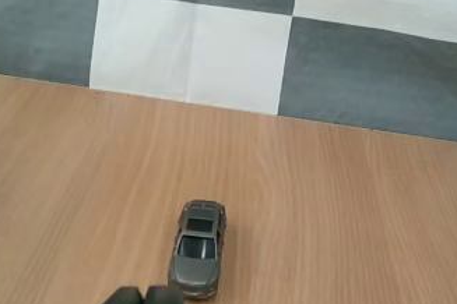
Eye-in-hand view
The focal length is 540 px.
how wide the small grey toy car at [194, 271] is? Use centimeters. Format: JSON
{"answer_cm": 2.6}
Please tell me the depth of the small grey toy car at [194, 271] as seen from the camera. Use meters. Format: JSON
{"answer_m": 0.276}
